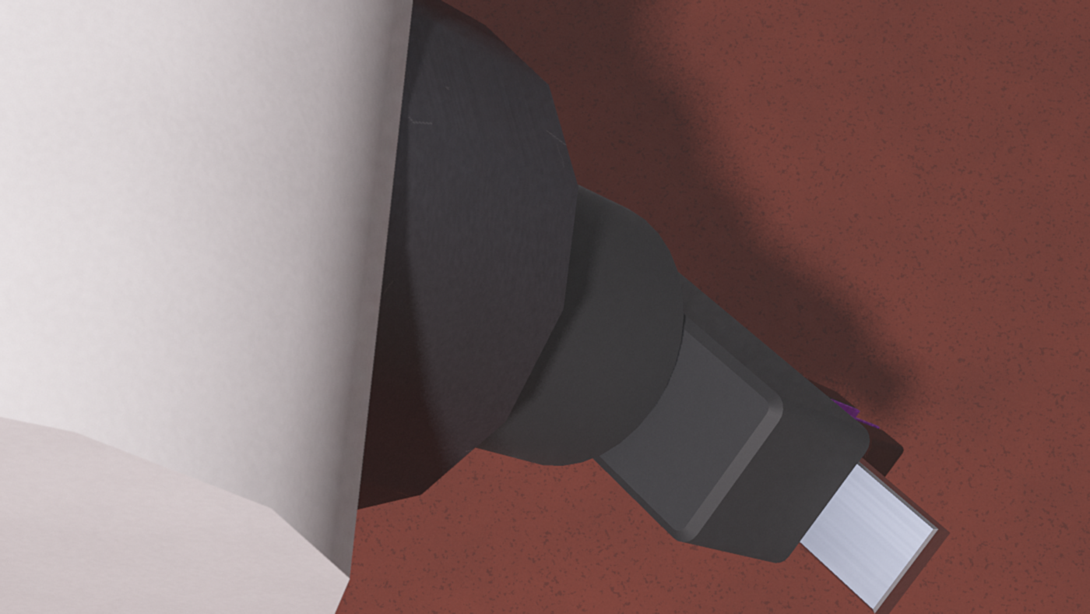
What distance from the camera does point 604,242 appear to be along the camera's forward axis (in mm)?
273

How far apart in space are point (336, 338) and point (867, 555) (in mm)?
145

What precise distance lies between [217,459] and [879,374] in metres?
0.463

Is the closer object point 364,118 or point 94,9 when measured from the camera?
point 94,9

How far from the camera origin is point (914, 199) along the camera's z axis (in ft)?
2.060

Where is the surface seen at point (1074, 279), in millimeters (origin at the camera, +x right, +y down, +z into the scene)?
(189, -10, 614)

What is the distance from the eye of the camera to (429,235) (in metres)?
0.215

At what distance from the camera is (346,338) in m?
0.186

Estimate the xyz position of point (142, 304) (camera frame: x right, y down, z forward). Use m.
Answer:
(-0.037, 0.000, 0.156)

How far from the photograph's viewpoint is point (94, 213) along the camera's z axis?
0.156 metres

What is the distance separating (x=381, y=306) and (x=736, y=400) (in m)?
0.087

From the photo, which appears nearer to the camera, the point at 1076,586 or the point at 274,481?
the point at 274,481

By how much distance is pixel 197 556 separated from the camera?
0.179 metres

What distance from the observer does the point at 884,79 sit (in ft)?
2.133

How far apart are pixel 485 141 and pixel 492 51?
2.1cm

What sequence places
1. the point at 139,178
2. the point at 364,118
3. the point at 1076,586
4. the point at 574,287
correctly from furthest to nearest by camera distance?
1. the point at 1076,586
2. the point at 574,287
3. the point at 364,118
4. the point at 139,178

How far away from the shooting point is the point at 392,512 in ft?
1.889

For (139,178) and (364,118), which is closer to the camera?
(139,178)

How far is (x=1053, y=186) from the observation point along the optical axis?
2.068 ft

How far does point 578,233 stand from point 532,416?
0.097 feet

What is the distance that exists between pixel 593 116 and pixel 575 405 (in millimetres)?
379

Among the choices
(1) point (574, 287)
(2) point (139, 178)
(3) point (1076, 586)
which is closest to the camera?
(2) point (139, 178)

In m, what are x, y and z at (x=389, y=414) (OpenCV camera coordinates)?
(-0.020, 0.014, 0.225)
